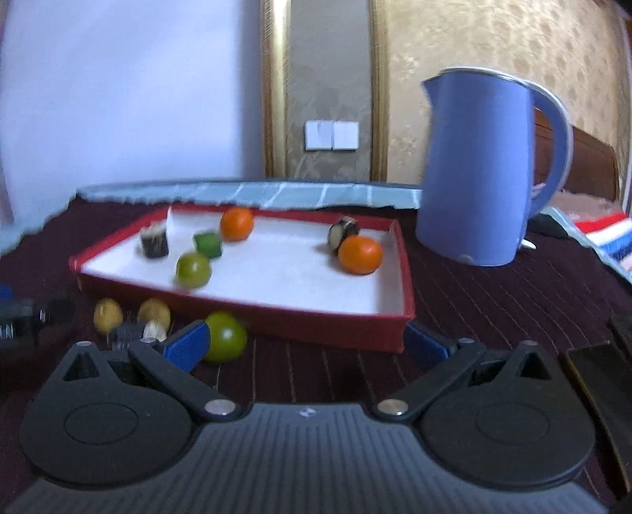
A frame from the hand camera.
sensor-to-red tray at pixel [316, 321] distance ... 18.7 cm
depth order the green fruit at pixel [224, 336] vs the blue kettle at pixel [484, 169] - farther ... the blue kettle
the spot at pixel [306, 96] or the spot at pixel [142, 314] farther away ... the spot at pixel [306, 96]
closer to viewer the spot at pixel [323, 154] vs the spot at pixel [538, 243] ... the spot at pixel [538, 243]
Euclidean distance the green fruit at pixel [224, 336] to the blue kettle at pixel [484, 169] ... 30.3 cm
